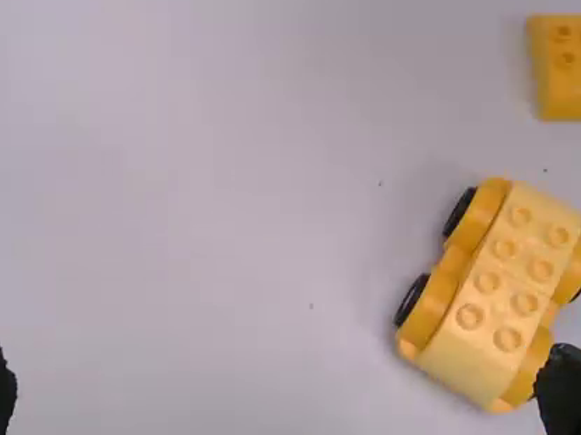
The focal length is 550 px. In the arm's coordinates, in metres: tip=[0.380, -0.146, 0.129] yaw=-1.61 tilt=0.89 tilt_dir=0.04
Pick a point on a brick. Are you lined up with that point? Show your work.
Brick: at (573, 69)
Spot straight below the gripper: (306, 403)
Offset right in the picture: about 0.141 m
Offset up in the picture: about 0.154 m
Picture right, in the arm's axes = (cos(yaw), sin(yaw)) = (cos(-1.61), sin(-1.61)) = (-0.039, -0.999)
Picture up, in the arm's axes = (-sin(yaw), cos(yaw)) = (0.999, -0.039)
Move = offset right * picture right + offset up * picture up = 0.141 * (-0.039, -0.999) + 0.154 * (0.999, -0.039) = (0.148, -0.147) m
Target = tip + move = (0.380, -0.146) + (0.148, -0.147) = (0.528, -0.293) m
Distance to move = sqrt(0.148^2 + (-0.147)^2) = 0.209 m
Lined up (within 0.02 m)? 0.209 >= 0.02, so no
